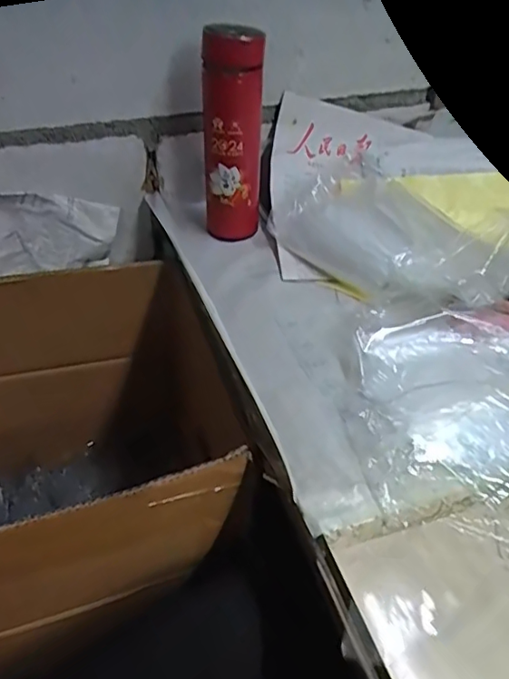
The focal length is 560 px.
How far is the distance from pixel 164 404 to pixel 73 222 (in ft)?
0.98

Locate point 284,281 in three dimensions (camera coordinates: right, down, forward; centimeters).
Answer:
(3.5, -6.7, 65.2)

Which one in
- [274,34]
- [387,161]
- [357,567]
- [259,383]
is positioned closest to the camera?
[357,567]

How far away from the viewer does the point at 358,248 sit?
2.025ft

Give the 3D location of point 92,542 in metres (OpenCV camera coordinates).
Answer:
(-0.134, 0.167, 0.464)

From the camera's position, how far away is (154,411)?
2.844 ft

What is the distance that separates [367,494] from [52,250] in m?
0.54

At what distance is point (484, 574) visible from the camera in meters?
0.39

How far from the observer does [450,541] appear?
0.41 m

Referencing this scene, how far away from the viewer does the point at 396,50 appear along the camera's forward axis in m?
0.77

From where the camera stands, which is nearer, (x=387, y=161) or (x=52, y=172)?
(x=52, y=172)

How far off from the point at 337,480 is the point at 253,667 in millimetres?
196

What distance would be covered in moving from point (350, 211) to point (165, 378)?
0.38m

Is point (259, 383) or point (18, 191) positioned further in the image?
point (18, 191)

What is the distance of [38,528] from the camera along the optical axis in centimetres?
43.2

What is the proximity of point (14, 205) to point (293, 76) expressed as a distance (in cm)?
40.0

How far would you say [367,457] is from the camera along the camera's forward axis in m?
0.46

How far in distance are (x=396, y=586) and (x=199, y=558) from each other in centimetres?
23.0

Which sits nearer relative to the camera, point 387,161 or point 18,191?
point 18,191

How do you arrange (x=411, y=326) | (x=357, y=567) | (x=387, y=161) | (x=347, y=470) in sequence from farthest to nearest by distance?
(x=387, y=161) → (x=411, y=326) → (x=347, y=470) → (x=357, y=567)

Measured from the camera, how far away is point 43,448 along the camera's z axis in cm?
88.4

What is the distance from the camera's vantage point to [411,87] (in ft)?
2.69

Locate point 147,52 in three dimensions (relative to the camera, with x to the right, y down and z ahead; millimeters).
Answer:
(-207, -556, 1083)
